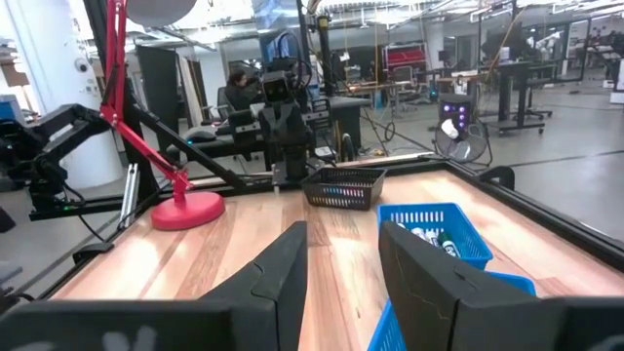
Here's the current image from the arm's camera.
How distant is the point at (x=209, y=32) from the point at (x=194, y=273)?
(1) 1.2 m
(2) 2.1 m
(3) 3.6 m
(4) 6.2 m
3
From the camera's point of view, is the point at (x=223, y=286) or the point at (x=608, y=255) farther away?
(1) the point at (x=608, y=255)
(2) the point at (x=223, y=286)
1
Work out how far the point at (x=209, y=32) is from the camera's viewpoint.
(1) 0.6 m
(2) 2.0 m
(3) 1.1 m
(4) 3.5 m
4
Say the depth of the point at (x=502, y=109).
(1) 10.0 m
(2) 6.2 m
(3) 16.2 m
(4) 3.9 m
4
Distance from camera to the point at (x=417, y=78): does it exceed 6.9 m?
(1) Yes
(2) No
2
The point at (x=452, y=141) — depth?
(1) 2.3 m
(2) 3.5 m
2
